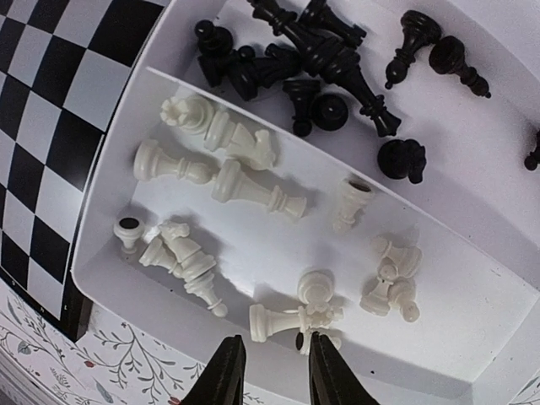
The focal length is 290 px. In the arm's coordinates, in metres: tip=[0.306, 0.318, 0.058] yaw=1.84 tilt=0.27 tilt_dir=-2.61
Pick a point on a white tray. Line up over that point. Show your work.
White tray: at (467, 353)
Spot straight below the gripper: (280, 289)
Offset right in the image ≈ 0.124 m
Offset up in the image ≈ -0.060 m
Image right, in the arm's axes = (cos(yaw), sin(yaw)) = (cos(1.84), sin(1.84)) = (-0.266, 0.964)
Image up, in the arm's axes = (-sin(yaw), cos(yaw)) = (-0.964, -0.266)
Move = offset right × image right + offset up × image up = 0.124 × (-0.266, 0.964) + (-0.060) × (-0.964, -0.266) = (0.025, 0.135) m
Target = tip + move = (0.306, 0.318) + (0.025, 0.135) = (0.331, 0.453) m
Distance to move = √(0.025² + 0.135²) = 0.137 m
Lined up before moving (within 0.02 m)? 0.137 ≥ 0.02, so no
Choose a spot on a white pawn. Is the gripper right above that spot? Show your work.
White pawn: at (233, 185)
Spot straight below the gripper: (280, 289)
Offset right in the image ≈ -0.017 m
Offset up in the image ≈ 0.055 m
Image right, in the arm's axes = (cos(yaw), sin(yaw)) = (cos(1.84), sin(1.84)) = (-0.266, 0.964)
Image up, in the arm's axes = (-sin(yaw), cos(yaw)) = (-0.964, -0.266)
Move = offset right × image right + offset up × image up = -0.017 × (-0.266, 0.964) + 0.055 × (-0.964, -0.266) = (-0.048, -0.031) m
Target = tip + move = (0.306, 0.318) + (-0.048, -0.031) = (0.258, 0.287) m
Distance to move = √((-0.048)² + (-0.031)²) = 0.057 m
Lined up (within 0.02 m)? 0.057 ≥ 0.02, so no
